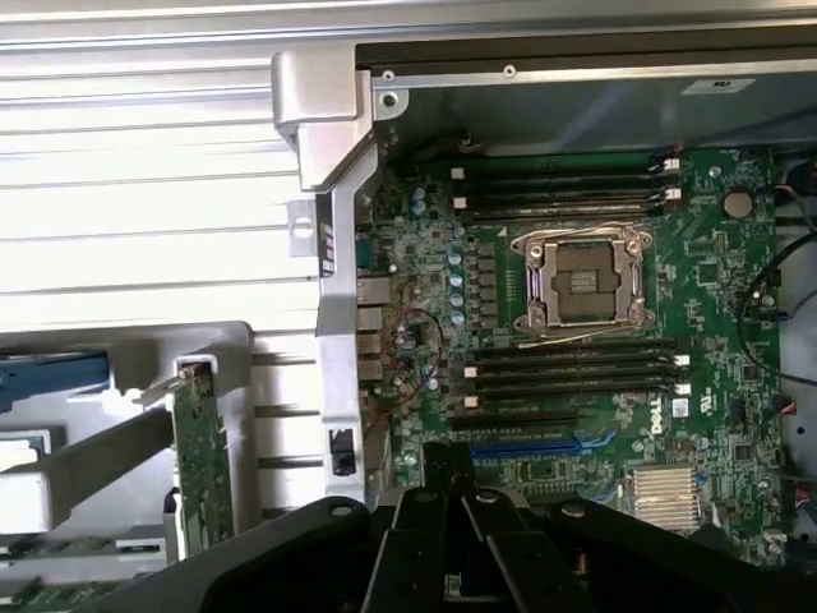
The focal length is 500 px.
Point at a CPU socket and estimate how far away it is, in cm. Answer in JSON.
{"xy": [582, 271], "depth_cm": 35.6}
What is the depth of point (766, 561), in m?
0.363
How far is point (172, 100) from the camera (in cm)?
37.3
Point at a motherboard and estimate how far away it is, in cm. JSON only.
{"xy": [552, 299], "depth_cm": 35.0}
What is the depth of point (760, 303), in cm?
35.5
